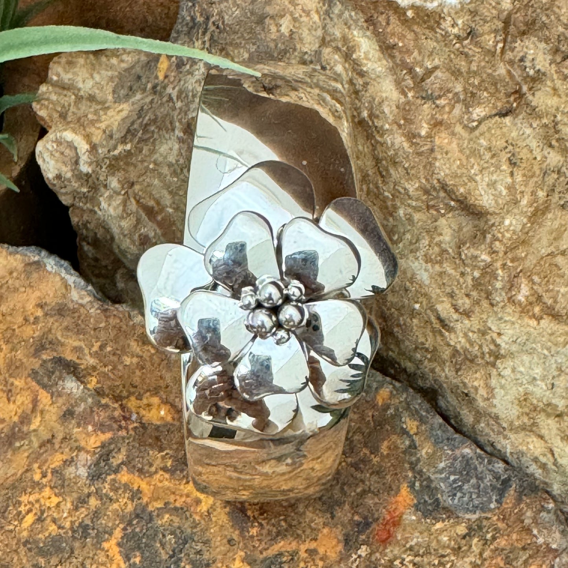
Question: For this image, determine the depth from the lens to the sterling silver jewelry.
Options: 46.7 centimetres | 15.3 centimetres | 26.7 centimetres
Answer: 15.3 centimetres

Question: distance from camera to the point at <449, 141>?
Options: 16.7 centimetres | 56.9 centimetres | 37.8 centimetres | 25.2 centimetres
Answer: 16.7 centimetres

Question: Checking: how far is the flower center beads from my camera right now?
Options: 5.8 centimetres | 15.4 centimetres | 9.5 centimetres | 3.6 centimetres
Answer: 15.4 centimetres

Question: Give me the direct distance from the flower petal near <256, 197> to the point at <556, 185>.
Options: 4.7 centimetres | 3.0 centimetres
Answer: 4.7 centimetres

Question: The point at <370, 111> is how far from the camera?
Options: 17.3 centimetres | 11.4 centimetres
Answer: 17.3 centimetres

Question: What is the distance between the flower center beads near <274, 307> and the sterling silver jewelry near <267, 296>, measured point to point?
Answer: 0.2 centimetres.

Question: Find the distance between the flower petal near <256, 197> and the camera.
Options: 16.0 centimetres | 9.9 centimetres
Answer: 16.0 centimetres

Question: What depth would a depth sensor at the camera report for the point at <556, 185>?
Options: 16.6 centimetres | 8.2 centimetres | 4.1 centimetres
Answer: 16.6 centimetres

